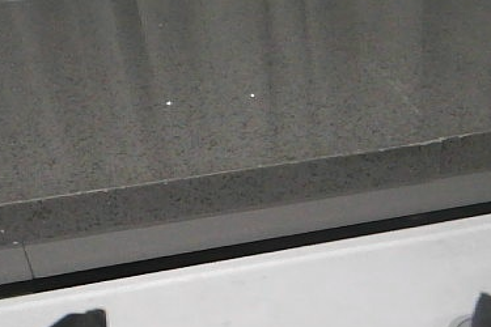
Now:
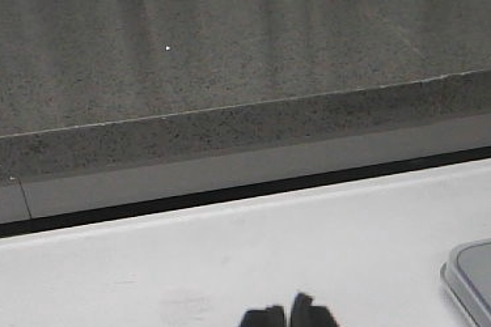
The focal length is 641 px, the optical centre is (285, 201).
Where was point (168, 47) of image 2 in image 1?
[169, 103]
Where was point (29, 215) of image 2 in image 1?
[31, 275]
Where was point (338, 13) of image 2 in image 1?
[338, 65]
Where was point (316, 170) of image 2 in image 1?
[316, 228]
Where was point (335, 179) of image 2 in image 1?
[335, 236]
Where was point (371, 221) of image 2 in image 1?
[370, 283]
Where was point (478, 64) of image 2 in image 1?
[476, 126]
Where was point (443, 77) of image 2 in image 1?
[441, 140]
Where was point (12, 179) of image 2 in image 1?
[15, 243]
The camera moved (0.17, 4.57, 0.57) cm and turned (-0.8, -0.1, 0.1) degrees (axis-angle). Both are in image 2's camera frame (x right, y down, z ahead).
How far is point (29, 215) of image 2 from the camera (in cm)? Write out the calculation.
In image 1: (31, 275)
Lens distortion: small
With the camera's turn undone = (31, 275) rotated by (0.8, 0.1, -0.1) degrees = (33, 266)
Parallax in y = 266 - 215 = 51 px
Pixels from centre = 266 - 201 = 65 px
Depth = (focal length * move down - pixels from centre * move ahead) / parallax = (641 * 4.57 - 65 * 0.57) / 51 = (2929.37 - 37.05) / 51 = 2892.32 / 51 = 56.7 cm
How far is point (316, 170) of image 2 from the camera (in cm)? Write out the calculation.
In image 1: (316, 228)
Lens distortion: small
With the camera's turn undone = (316, 228) rotated by (0.8, 0.1, -0.1) degrees = (317, 219)
Parallax in y = 219 - 170 = 49 px
Pixels from centre = 219 - 201 = 18 px
Depth = (focal length * move down - pixels from centre * move ahead) / parallax = (641 * 4.57 - 18 * 0.57) / 49 = (2929.37 - 10.26) / 49 = 2919.11 / 49 = 59.6 cm
